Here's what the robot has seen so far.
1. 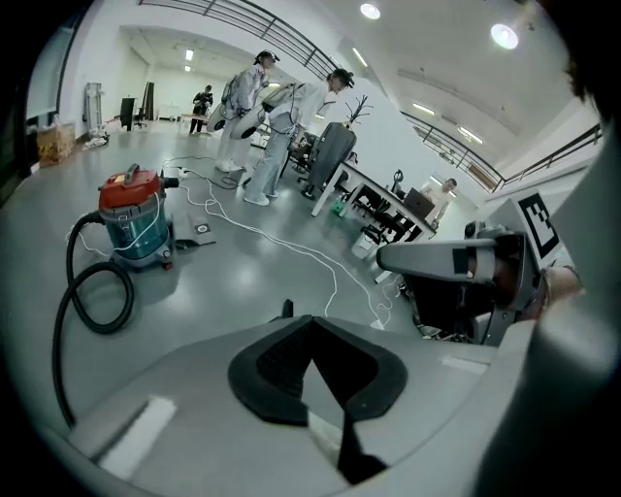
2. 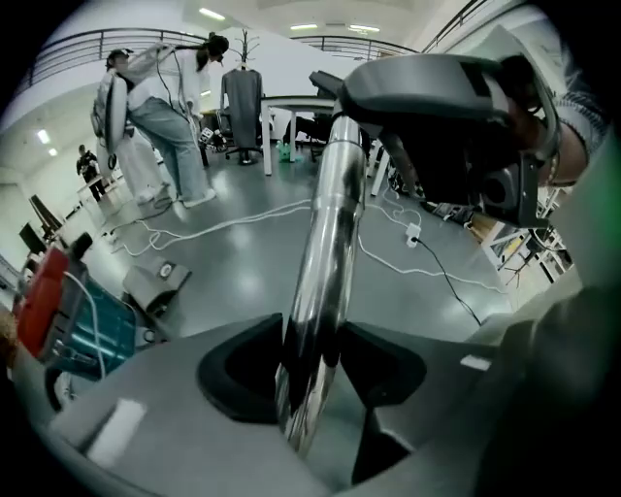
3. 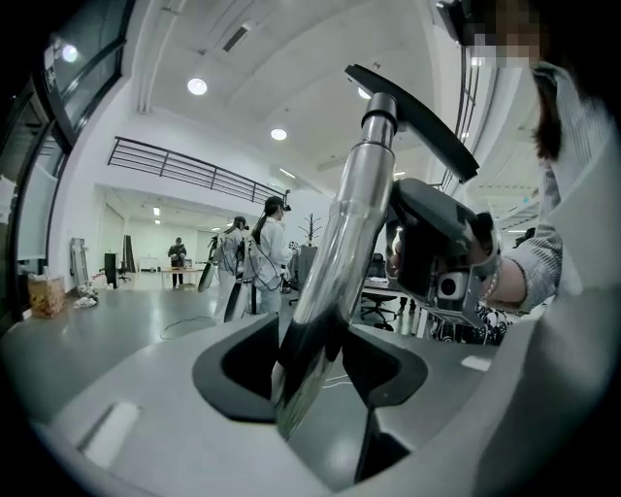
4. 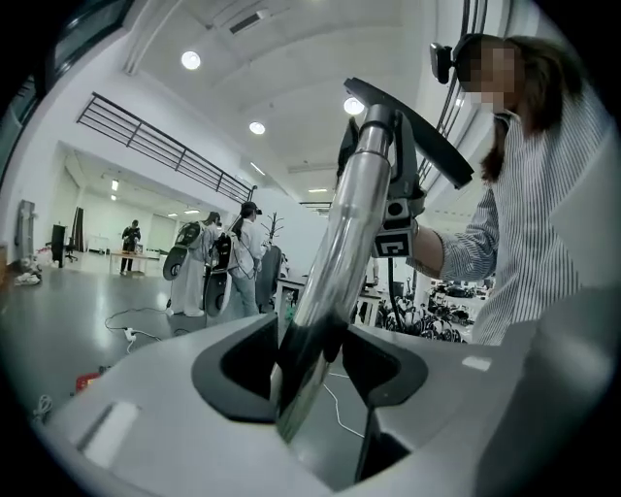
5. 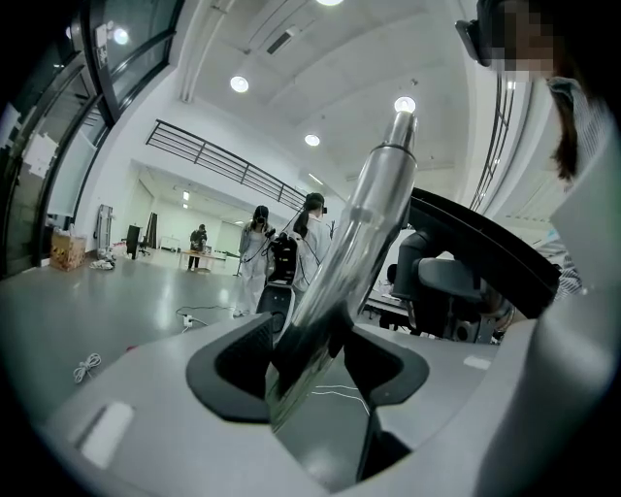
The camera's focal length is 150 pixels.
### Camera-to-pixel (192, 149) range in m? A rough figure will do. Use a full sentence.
From where the picture was taken, pixel (192, 149) is about 3.0 metres away.

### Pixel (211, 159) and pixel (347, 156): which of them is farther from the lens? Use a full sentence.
Of pixel (211, 159) and pixel (347, 156), the one farther from the camera is pixel (347, 156).

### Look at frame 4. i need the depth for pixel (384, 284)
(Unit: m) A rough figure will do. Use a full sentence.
Pixel (384, 284) sits 6.2 metres from the camera.

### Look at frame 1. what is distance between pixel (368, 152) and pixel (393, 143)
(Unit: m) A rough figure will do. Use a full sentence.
The distance from pixel (368, 152) to pixel (393, 143) is 0.7 metres.

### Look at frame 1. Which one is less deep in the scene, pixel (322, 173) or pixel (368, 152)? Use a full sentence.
Depth-wise, of pixel (322, 173) and pixel (368, 152), the nearer is pixel (322, 173).

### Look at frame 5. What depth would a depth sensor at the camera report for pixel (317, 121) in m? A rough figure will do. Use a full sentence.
The depth of pixel (317, 121) is 4.3 metres.

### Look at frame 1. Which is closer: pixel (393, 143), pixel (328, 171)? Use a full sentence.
From the camera's viewpoint, the closer of pixel (393, 143) and pixel (328, 171) is pixel (328, 171).

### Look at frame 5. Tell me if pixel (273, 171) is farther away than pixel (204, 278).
yes

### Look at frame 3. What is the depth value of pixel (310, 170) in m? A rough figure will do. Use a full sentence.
By my estimate, pixel (310, 170) is 7.1 metres from the camera.

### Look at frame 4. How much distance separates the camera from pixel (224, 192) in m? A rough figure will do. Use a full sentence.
The z-distance from the camera to pixel (224, 192) is 4.7 metres.

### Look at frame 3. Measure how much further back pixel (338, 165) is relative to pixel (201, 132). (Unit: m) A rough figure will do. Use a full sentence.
The camera's distance to pixel (338, 165) is greater than its distance to pixel (201, 132) by 3.4 metres.

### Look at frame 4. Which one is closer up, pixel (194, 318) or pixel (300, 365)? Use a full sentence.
Between pixel (300, 365) and pixel (194, 318), the nearer to the camera turns out to be pixel (300, 365).

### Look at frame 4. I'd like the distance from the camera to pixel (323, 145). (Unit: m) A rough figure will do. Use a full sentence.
Relative to the camera, pixel (323, 145) sits at a depth of 5.3 metres.

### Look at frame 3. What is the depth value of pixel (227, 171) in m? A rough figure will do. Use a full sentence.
In camera coordinates, pixel (227, 171) has a depth of 4.2 metres.

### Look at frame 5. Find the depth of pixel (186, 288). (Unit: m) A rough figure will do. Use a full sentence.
Along the camera's viewing axis, pixel (186, 288) is 2.2 metres out.

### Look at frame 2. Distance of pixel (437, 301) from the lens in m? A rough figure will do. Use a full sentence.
Pixel (437, 301) has a depth from the camera of 0.5 metres.

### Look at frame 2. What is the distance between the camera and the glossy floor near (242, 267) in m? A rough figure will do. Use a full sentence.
Along the camera's viewing axis, the glossy floor near (242, 267) is 0.6 metres out.

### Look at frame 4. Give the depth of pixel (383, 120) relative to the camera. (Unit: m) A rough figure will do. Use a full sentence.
The distance from the camera to pixel (383, 120) is 0.1 metres.

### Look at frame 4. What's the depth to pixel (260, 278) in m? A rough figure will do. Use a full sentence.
Measured from the camera, pixel (260, 278) is 2.1 metres away.

